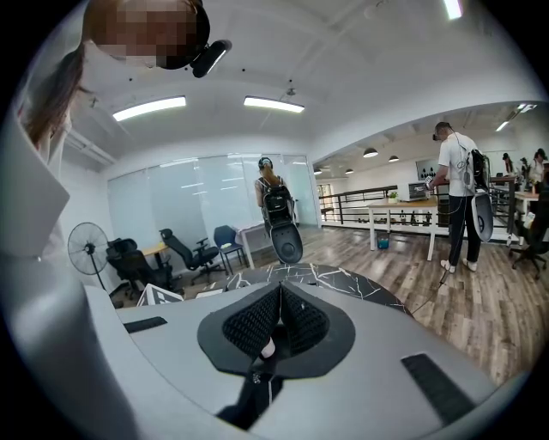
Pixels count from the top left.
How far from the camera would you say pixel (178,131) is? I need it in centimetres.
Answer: 213 centimetres.
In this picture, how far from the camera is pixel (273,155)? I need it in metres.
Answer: 3.23 metres.
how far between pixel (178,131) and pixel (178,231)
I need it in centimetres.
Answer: 224 centimetres.
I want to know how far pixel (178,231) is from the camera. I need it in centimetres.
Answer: 228 centimetres.
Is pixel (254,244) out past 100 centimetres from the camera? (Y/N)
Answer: Y.
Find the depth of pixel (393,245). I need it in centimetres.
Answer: 180 centimetres.
